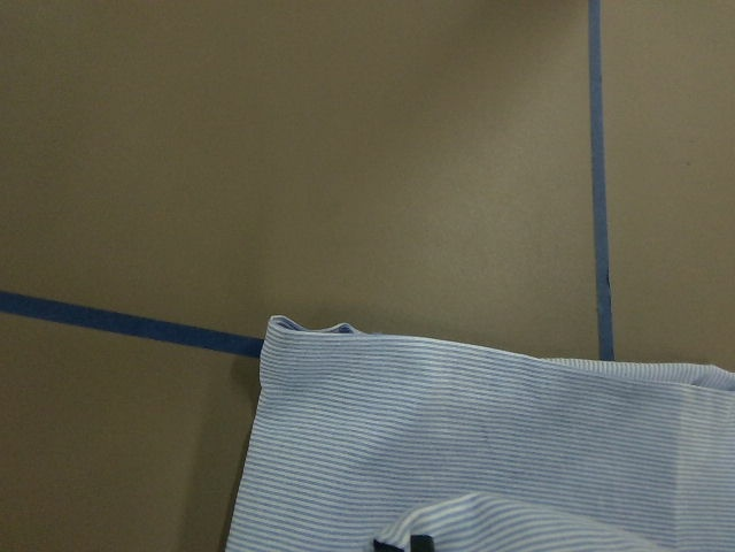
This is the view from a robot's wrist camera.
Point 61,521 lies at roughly 0.228 m from the camera.
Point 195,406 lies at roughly 0.253 m from the camera.
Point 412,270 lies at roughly 0.300 m from the camera.
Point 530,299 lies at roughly 0.309 m from the camera.
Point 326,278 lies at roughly 0.290 m from the camera.
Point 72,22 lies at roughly 0.307 m from the camera.
